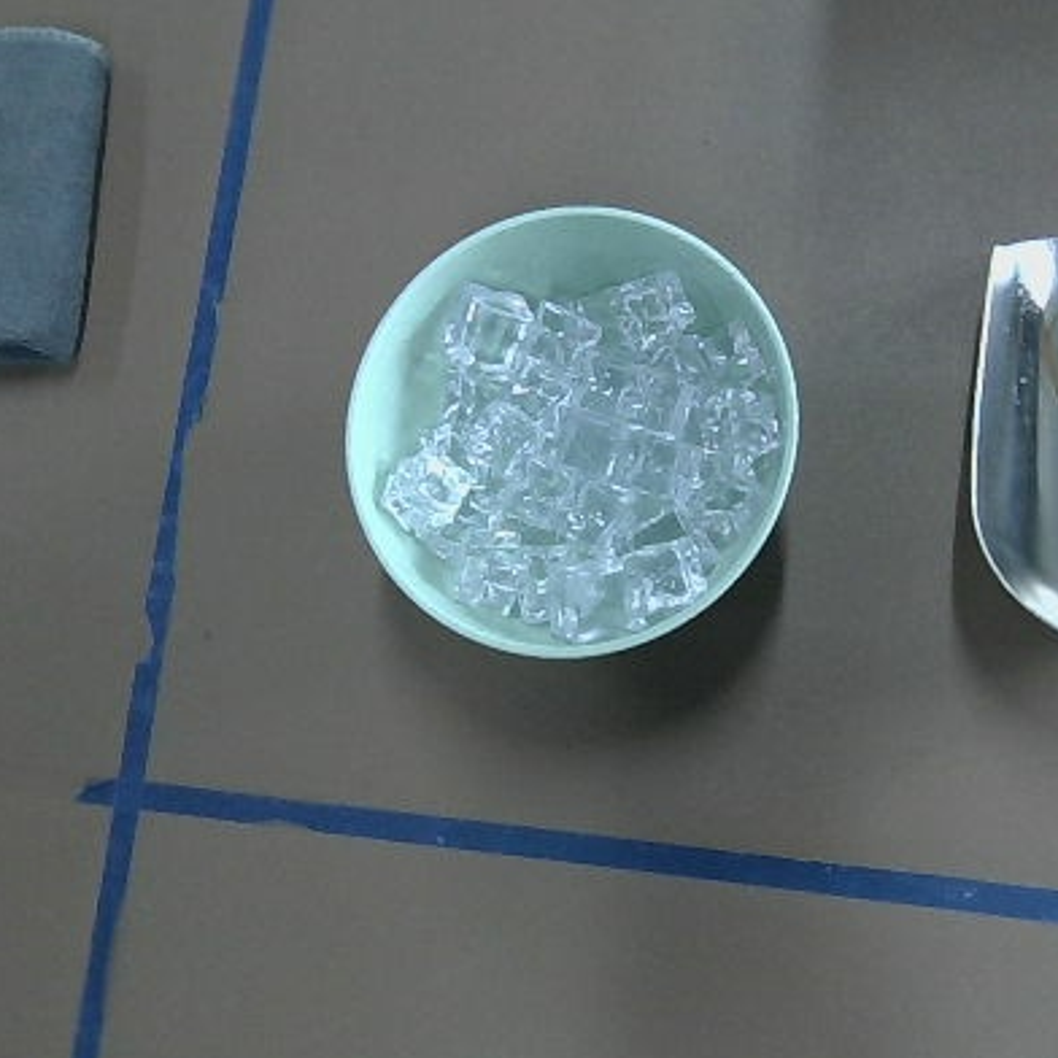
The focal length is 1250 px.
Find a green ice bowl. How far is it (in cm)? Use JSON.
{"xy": [562, 249], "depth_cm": 38.4}
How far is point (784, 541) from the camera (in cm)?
40.7
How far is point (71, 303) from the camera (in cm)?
44.8
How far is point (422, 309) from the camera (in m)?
0.383
